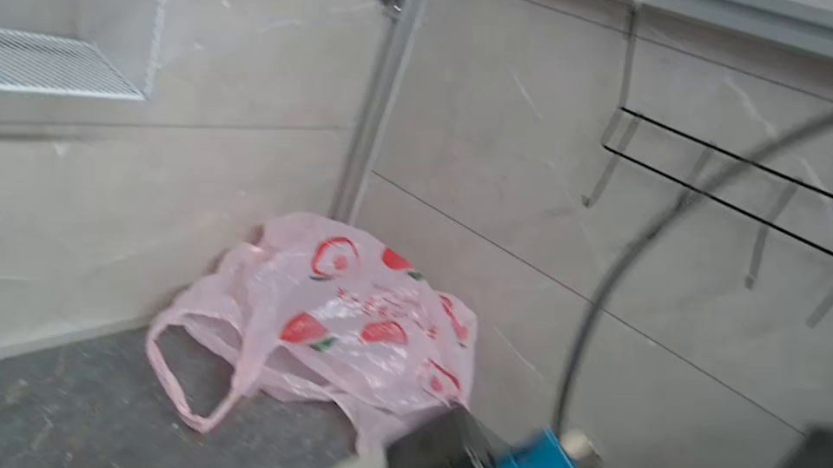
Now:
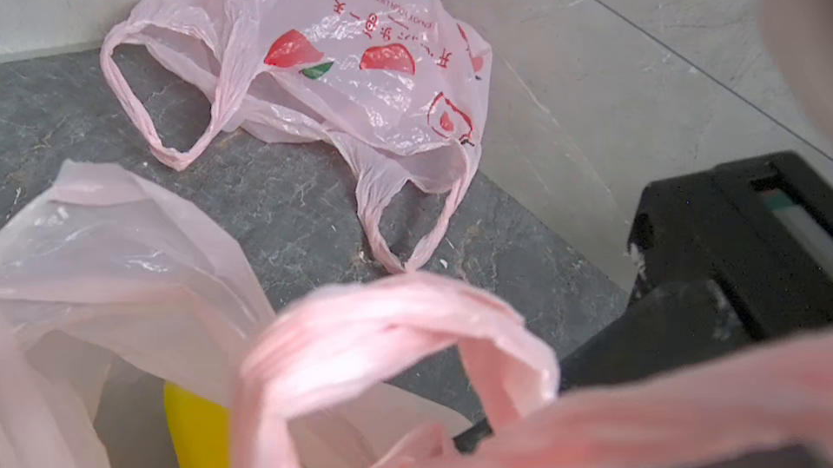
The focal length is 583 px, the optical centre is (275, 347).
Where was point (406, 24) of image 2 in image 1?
[399, 304]
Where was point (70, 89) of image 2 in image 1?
[121, 362]
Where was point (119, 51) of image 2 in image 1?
[163, 332]
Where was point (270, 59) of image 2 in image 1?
[284, 336]
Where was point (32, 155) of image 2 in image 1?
[84, 422]
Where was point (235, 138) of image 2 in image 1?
[254, 399]
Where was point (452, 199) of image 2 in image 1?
hidden
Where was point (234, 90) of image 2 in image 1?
[252, 363]
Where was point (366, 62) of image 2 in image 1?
[365, 336]
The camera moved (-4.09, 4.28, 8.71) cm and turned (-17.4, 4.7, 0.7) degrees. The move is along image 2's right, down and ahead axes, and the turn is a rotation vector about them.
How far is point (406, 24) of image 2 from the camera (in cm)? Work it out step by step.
Match in image 1: (399, 304)
Lens distortion: small, but non-square pixels can throw off triangulation
Depth by eye ≈ 59.6 cm
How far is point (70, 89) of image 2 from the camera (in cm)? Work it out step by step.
Match in image 1: (121, 362)
Lens distortion: small, but non-square pixels can throw off triangulation
Depth by eye ≈ 53.2 cm
